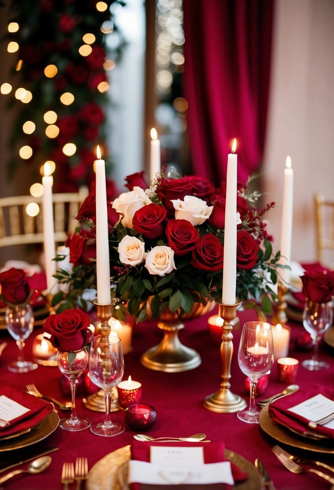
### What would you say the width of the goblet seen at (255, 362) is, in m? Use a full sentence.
The width of the goblet seen at (255, 362) is 0.06 m.

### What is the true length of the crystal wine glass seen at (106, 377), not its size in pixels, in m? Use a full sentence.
The maximum extent of the crystal wine glass seen at (106, 377) is roughly 0.17 m.

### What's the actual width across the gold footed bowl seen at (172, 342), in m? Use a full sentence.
The breadth of the gold footed bowl seen at (172, 342) is about 0.18 m.

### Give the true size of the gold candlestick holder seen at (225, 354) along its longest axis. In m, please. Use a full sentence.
Physically, the gold candlestick holder seen at (225, 354) is about 0.22 m in length.

